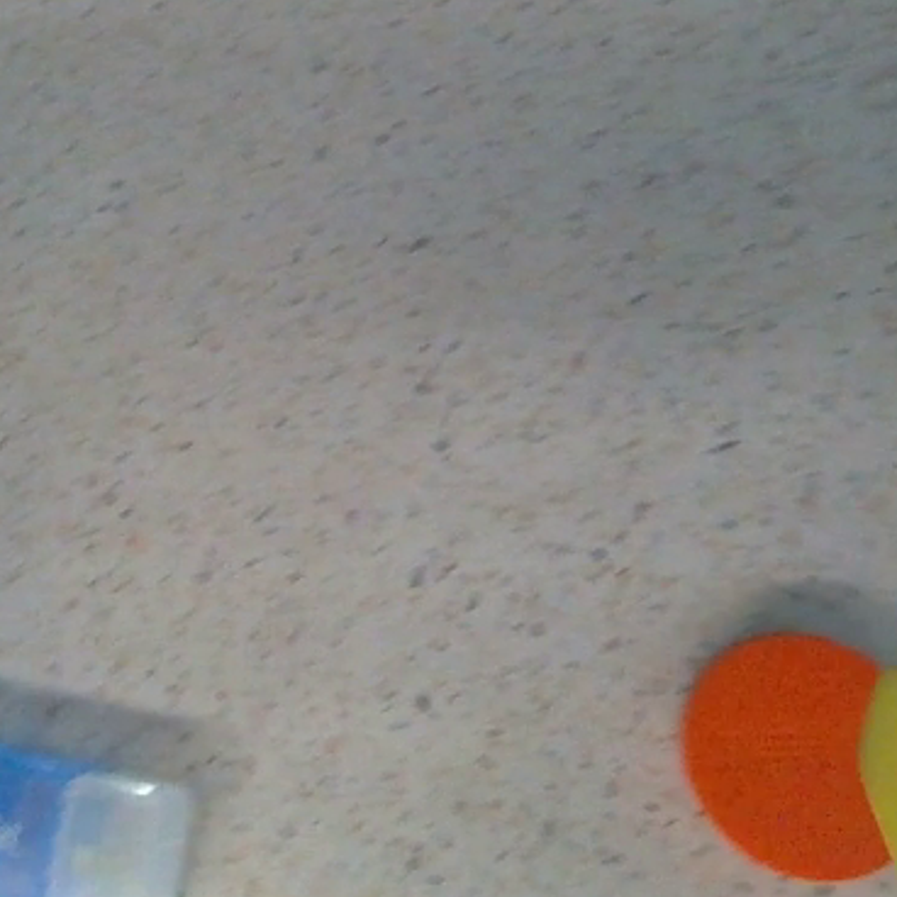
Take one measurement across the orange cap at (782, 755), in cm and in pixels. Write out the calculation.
Physical size ≈ 5.0 cm
Edge pixels: (776, 634), (788, 875)
Apparent size = √((788 - 776)² + (875 - 634)²) = 241 px
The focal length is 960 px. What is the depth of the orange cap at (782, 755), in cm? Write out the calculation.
Distance = focal length · physical size / apparent size = 960 · 5.0 / 241 = 19.9 cm
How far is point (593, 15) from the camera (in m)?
0.290
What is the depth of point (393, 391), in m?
0.273
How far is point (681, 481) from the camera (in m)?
0.245
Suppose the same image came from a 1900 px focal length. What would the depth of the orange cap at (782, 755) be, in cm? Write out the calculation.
Distance = focal length · physical size / apparent size = 1900 · 5.0 / 241 = 39.4 cm
